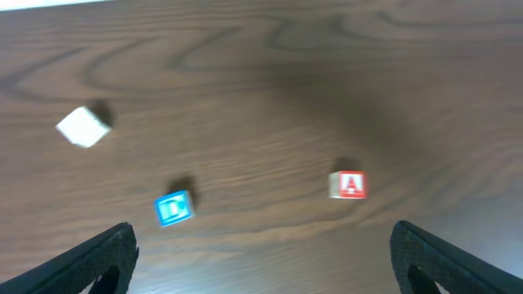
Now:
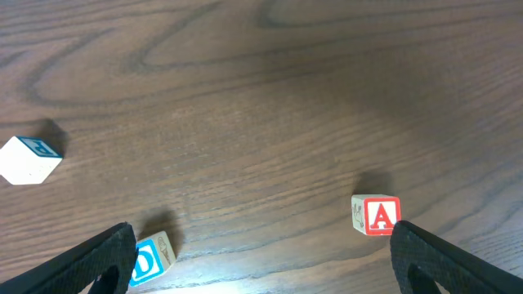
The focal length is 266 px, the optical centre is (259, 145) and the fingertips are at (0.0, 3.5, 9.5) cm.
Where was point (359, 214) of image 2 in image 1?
[336, 184]
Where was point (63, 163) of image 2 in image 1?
[110, 133]
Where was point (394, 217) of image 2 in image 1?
[360, 186]
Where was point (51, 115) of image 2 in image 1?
[104, 96]
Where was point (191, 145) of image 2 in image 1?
[211, 128]
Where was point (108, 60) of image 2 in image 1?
[152, 59]
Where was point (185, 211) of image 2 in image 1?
[203, 177]
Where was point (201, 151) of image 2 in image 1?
[219, 133]
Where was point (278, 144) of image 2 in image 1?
[277, 133]
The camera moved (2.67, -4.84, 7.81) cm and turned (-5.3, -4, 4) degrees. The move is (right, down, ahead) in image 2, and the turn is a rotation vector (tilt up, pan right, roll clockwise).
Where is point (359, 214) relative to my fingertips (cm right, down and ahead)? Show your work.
In image 1: (336, 184)
Lens distortion: small
Without the rotation = (336, 184) rotated by (5.3, 4, -4) degrees = (358, 154)
Parallax in y = 154 - 214 = -60 px
Pixels from centre = 154 - 145 = 9 px
Depth = (focal length * move down - pixels from centre * move ahead) / parallax = (266 * (-4.84) - 9 * 7.81) / (-60) = (-1287.44 - 70.29) / (-60) = -1357.73 / (-60) = 22.6 cm
Right of the camera = (x - centre x) * depth / focal length = (359 - 259) * 22.6 / 266 = 8.5 cm
Down from the camera = (y - centre y) * depth / focal length = (214 - 145) * 22.6 / 266 = 5.9 cm
From the fingertips = (right, down, depth) - fingertips = (8.5, 5.9, 22.6) - (0.0, 3.5, 9.5) = (8.5, 2.4, 13.1) cm
Between the fingers? no
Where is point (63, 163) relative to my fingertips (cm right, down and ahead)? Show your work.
In image 1: (110, 133)
Lens distortion: small
Without the rotation = (110, 133) rotated by (5.3, 4, -4) degrees = (131, 119)
Parallax in x = 131 - 63 = 68 px
Pixels from centre = 131 - 259 = -128 px
Depth = (focal length * move right - pixels from centre * move ahead) / parallax = (266 * 2.67 - (-128) * 7.81) / 68 = (710.22 - (-999.68)) / 68 = 1709.9 / 68 = 25.1 cm
Right of the camera ≈ -18.7 cm
Down from the camera ≈ 1.7 cm
From the fingertips = (right, down, depth) - fingertips = (-18.7, 1.7, 25.1) - (0.0, 3.5, 9.5) = (-18.7, -1.8, 15.6) cm
Between the fingers? no
